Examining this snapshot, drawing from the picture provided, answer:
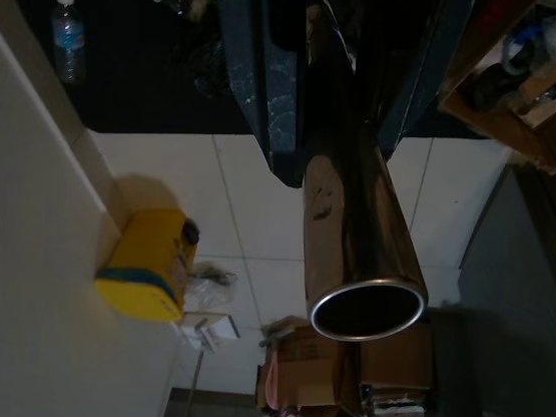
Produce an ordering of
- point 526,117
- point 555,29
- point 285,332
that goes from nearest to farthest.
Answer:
point 555,29 → point 526,117 → point 285,332

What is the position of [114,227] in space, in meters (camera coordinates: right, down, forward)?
(-0.424, 0.049, 1.033)

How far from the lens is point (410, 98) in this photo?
7.4 cm

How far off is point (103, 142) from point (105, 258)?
0.285 m

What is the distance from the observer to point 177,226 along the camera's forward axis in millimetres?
1053

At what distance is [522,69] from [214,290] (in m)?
0.966

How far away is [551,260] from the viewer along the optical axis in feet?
2.184

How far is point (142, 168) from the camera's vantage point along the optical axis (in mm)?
988

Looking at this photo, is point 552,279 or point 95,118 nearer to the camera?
point 552,279

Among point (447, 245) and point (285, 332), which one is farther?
point (285, 332)

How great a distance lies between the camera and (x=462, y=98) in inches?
25.93

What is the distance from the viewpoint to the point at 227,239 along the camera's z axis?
44.81 inches

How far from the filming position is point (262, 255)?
117.3 centimetres

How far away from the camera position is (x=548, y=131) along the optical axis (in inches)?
28.05

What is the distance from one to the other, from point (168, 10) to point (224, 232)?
58.9 cm

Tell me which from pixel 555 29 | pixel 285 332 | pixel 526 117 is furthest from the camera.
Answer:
pixel 285 332

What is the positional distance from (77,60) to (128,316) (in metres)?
0.672

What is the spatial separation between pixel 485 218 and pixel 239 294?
79.7 centimetres

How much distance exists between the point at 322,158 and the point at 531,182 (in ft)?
2.882

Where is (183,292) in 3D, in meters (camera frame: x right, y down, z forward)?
(-0.248, 0.220, 1.034)

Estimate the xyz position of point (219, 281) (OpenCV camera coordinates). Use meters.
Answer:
(-0.184, 0.230, 1.243)

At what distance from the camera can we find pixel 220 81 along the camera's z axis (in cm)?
67.4

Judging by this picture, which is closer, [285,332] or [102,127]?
[102,127]
